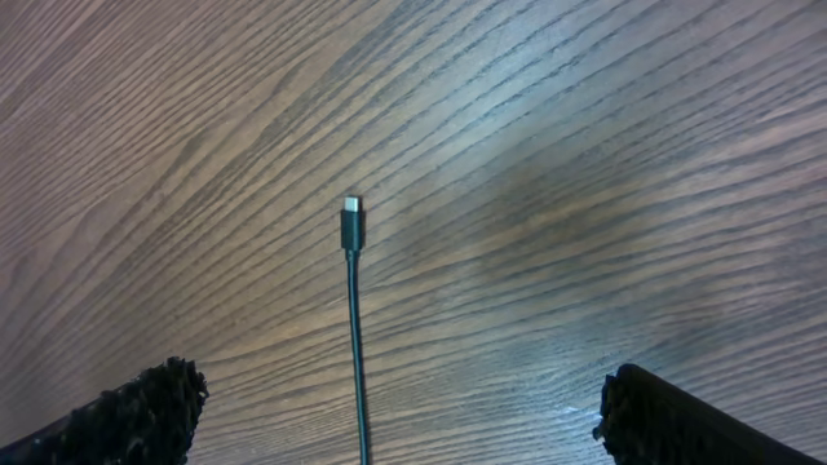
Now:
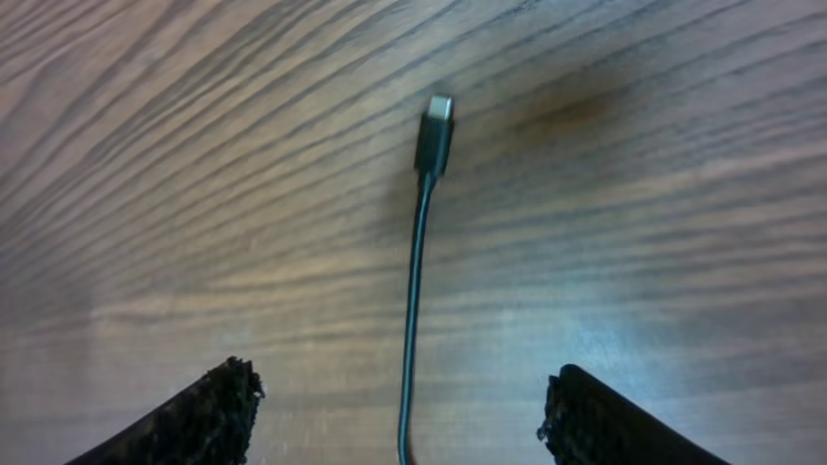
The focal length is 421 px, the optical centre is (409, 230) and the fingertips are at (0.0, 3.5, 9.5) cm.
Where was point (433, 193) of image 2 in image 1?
[358, 263]
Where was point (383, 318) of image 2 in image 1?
[339, 368]
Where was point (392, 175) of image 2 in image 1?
[331, 254]
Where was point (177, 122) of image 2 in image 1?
[181, 235]
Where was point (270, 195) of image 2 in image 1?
[247, 281]
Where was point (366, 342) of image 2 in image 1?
[329, 393]
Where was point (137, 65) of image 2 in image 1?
[154, 200]
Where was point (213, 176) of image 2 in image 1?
[207, 272]
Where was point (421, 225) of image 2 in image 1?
[353, 286]
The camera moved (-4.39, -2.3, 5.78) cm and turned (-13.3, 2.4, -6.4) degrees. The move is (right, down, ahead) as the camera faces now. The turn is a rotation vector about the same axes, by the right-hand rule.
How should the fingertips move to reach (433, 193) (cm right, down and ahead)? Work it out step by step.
Match in image 1: (358, 263)
Lens distortion: small
Without the rotation = (358, 263) rotated by (13.3, -2.4, 6.4) degrees = (341, 158)
Disparity in x = 341 − 433 = -92 px
Pixels from centre = 341 − 409 = -68 px
Depth = (focal length × move right − pixels from centre × move ahead) ÷ disparity = (421 × (-4.39) − (-68) × 5.78) ÷ (-92) = (-1848.19 − (-393.04)) ÷ (-92) = -1455.15 ÷ (-92) = 15.8 cm
Right of the camera = (x − centre x) × depth ÷ focal length = (433 − 409) × 15.8 ÷ 421 = 0.9 cm
Down from the camera = (y − centre y) × depth ÷ focal length = (193 − 230) × 15.8 ÷ 421 = -1.4 cm
Offset = (right, down, depth) − fingertips = (0.9, -1.4, 15.8) − (0.0, 3.5, 9.5) = (0.9, -4.9, 6.3) cm
Between the fingers? no
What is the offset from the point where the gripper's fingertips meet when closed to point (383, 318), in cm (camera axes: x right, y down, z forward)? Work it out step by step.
Match in image 1: (339, 368)
Lens distortion: small
Without the rotation = (339, 368) rotated by (13.3, -2.4, 6.4) degrees = (315, 257)
Disparity in x = 315 − 383 = -68 px
Pixels from centre = 315 − 409 = -94 px
Depth = (focal length × move right − pixels from centre × move ahead) ÷ disparity = (421 × (-4.39) − (-94) × 5.78) ÷ (-68) = (-1848.19 − (-543.32)) ÷ (-68) = -1304.87 ÷ (-68) = 19.2 cm
Right of the camera = (x − centre x) × depth ÷ focal length = (383 − 409) × 19.2 ÷ 421 = -1.2 cm
Down from the camera = (y − centre y) × depth ÷ focal length = (318 − 230) × 19.2 ÷ 421 = 4.0 cm
Offset = (right, down, depth) − fingertips = (-1.2, 4.0, 19.2) − (0.0, 3.5, 9.5) = (-1.2, 0.5, 9.7) cm
Between the fingers? no
